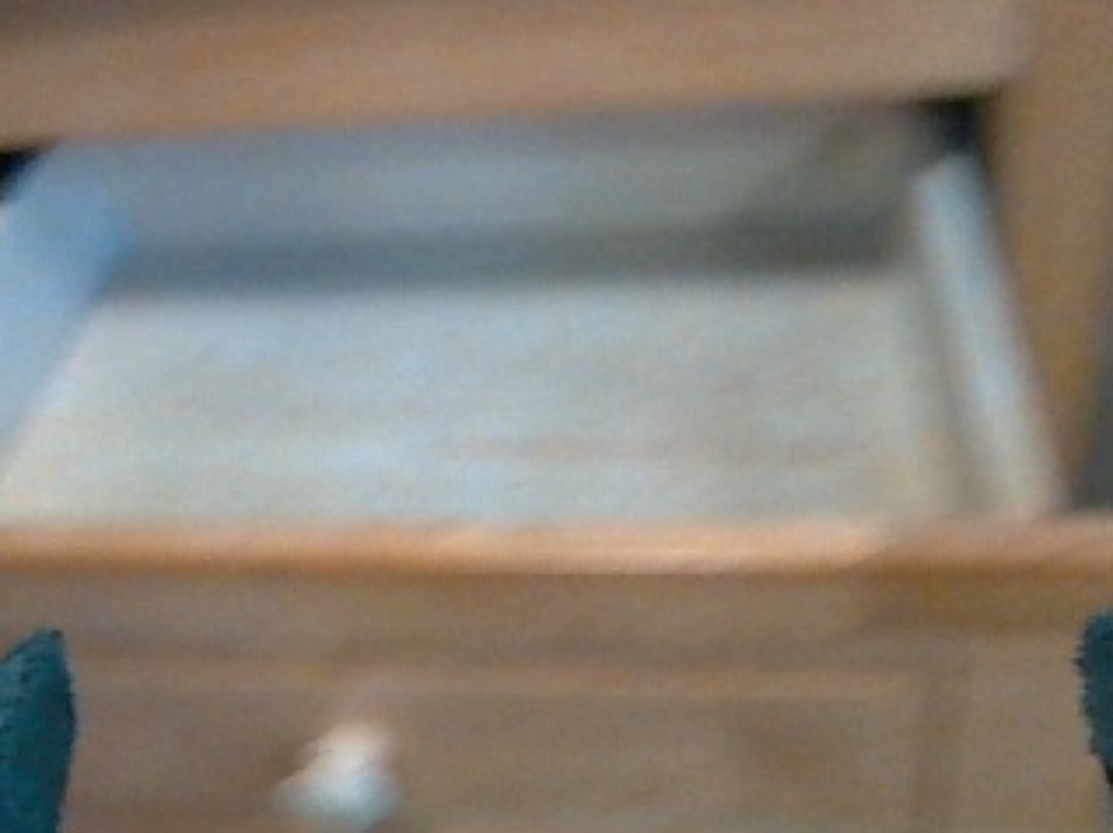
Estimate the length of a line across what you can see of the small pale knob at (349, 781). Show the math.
Real size ≈ 2.9 cm
Edge pixels: (320, 824), (388, 726)
Size in pixels = √((388 − 320)² + (824 − 726)²) = 119 px
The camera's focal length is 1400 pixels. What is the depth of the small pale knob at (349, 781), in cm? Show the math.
Distance = focal length × real size ÷ size in pixels = 1400 × 2.9 ÷ 119 = 34.1 cm
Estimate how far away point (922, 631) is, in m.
0.30
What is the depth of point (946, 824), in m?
0.35
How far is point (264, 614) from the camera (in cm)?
33.2
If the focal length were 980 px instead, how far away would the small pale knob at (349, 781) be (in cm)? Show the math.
Distance = focal length × real size ÷ size in pixels = 980 × 2.9 ÷ 119 = 23.9 cm
